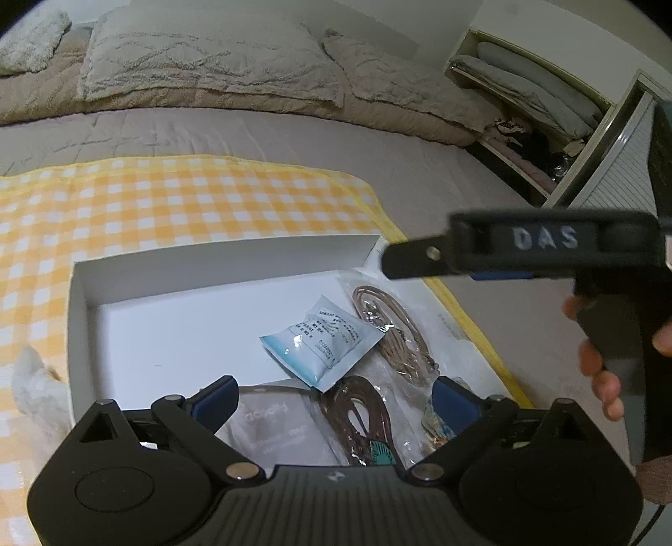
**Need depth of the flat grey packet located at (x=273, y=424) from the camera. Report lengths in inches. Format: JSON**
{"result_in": 7.3}

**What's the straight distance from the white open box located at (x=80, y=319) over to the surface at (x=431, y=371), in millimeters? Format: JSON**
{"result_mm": 305}

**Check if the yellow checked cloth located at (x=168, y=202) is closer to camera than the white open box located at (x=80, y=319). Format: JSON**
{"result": false}

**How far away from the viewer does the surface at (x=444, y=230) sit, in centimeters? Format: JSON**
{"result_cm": 55.7}

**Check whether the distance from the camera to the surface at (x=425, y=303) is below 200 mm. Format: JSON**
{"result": false}

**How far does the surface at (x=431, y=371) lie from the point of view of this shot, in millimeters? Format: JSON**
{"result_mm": 290}

